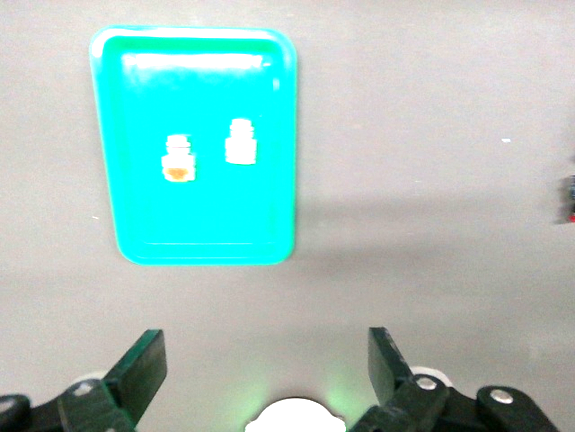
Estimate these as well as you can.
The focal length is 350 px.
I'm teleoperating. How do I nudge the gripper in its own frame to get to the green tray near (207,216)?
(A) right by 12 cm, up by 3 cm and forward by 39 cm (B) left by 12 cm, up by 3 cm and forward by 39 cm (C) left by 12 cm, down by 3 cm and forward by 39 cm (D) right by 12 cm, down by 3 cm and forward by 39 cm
(B) left by 12 cm, up by 3 cm and forward by 39 cm
